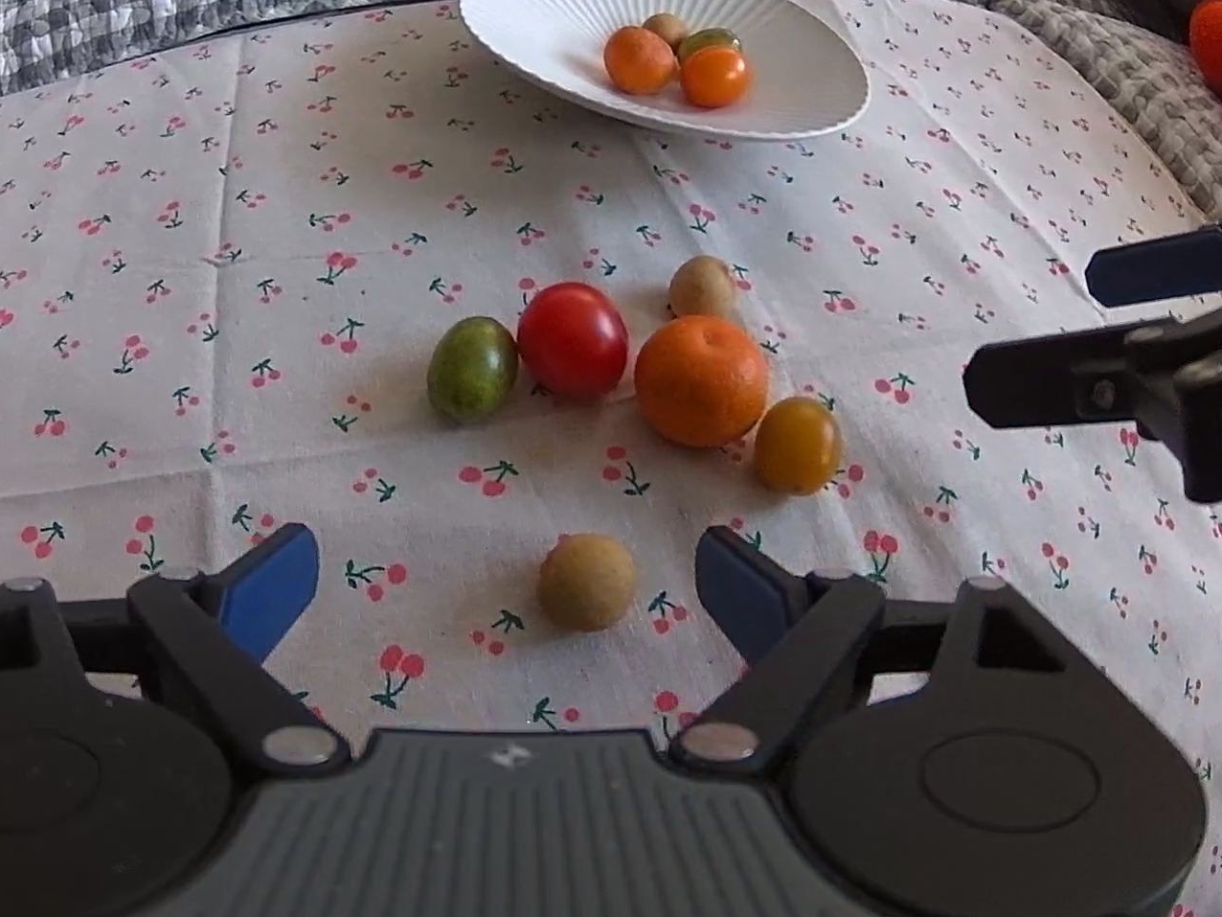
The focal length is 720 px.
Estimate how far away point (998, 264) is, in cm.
29.1
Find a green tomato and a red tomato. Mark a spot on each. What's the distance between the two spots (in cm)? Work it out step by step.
Green tomato: pixel (473, 368), depth ≈ 22.2 cm
Red tomato: pixel (574, 339), depth ≈ 22.4 cm
Offset across the image ≈ 3.3 cm
Depth offset = 22.4 − 22.2 = 0.2 cm
Total distance = √(offset across the image² + depth offset²) = √(3.3² + 0.2²) = 3.3 cm
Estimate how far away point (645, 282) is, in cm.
27.5
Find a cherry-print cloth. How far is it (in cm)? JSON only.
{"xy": [136, 261], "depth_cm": 27.8}
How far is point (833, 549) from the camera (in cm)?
20.8
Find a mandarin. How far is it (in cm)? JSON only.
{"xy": [701, 380], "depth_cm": 20.8}
